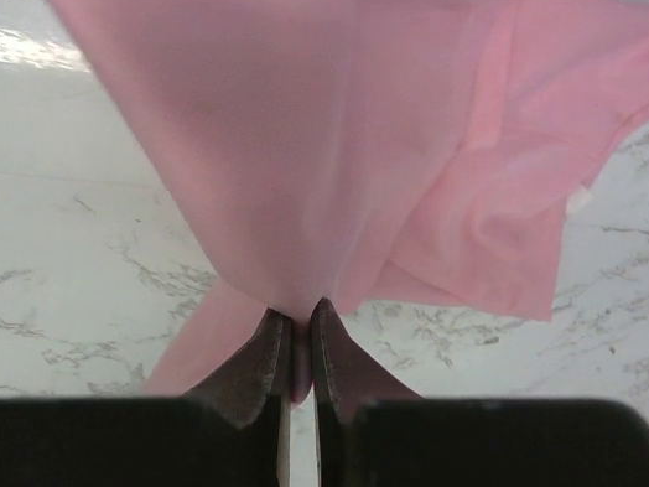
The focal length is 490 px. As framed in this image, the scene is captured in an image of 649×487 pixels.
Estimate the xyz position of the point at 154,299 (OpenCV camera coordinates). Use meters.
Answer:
(-0.102, 0.033, 0.286)

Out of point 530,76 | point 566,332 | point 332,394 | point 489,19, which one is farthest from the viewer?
point 566,332

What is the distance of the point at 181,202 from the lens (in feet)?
0.841

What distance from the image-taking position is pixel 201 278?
28.7cm

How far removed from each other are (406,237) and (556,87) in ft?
0.395

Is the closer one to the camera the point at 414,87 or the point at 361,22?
the point at 361,22

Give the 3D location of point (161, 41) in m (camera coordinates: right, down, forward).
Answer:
(-0.074, -0.092, 0.217)

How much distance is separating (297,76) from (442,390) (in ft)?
0.991

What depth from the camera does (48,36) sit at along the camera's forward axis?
0.199m

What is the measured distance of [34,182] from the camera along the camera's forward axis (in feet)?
0.753

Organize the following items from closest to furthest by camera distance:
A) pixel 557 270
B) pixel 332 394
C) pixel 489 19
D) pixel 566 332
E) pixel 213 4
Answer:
pixel 332 394 < pixel 213 4 < pixel 489 19 < pixel 557 270 < pixel 566 332

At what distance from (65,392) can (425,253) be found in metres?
0.249

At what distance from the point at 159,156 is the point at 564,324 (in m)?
0.353

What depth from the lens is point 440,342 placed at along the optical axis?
1.255ft

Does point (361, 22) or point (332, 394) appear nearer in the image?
point (332, 394)

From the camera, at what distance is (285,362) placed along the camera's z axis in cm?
9.9

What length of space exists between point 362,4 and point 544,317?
29.4cm

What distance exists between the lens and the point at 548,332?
415 mm

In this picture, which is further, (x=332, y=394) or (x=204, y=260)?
(x=204, y=260)

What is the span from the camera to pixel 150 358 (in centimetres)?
31.0

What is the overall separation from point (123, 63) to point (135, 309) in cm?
14.2

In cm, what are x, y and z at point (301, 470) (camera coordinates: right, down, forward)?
(-2.1, 20.1, 42.8)

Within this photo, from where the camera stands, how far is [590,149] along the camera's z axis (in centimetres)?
30.9
